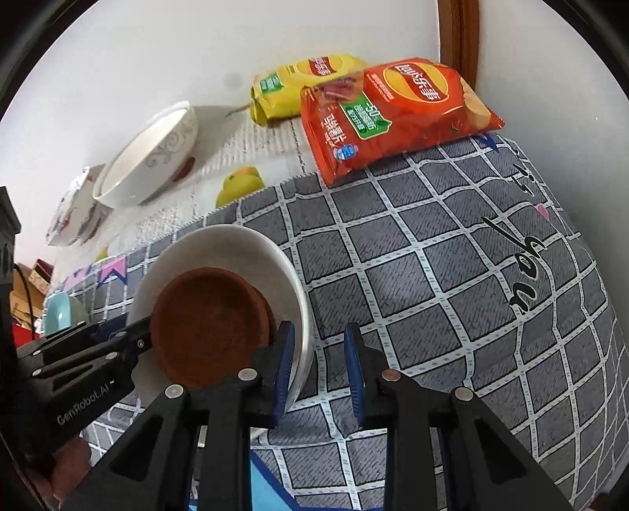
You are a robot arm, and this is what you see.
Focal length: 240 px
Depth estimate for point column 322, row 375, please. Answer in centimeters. 13.5
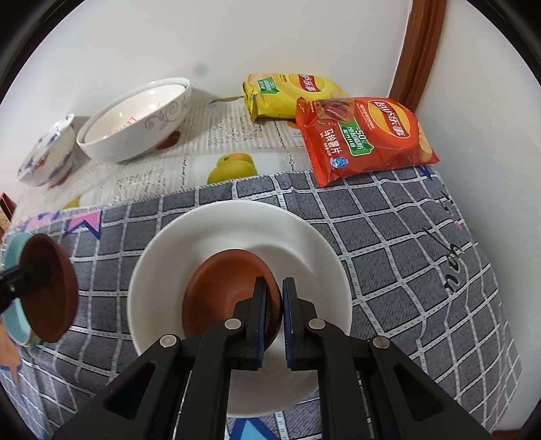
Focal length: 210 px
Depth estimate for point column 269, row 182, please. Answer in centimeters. 20.5
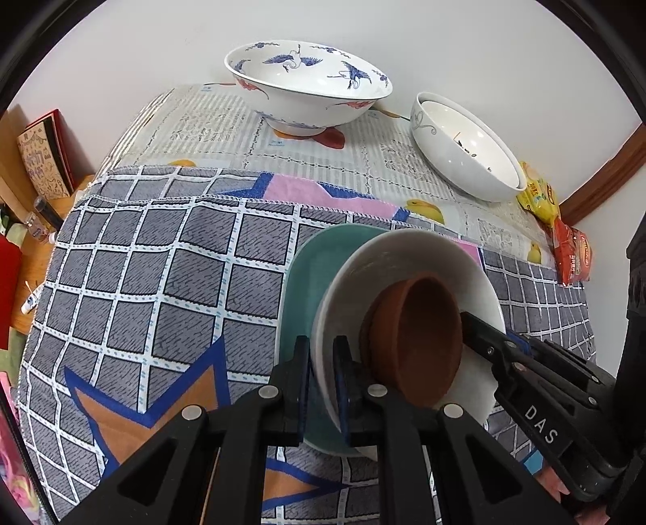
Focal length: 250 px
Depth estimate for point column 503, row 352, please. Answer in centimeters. 9.9
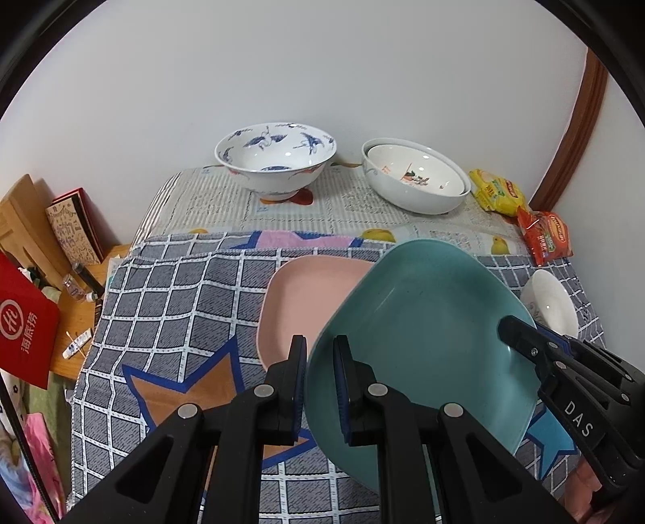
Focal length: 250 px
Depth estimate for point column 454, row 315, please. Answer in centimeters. 14.6
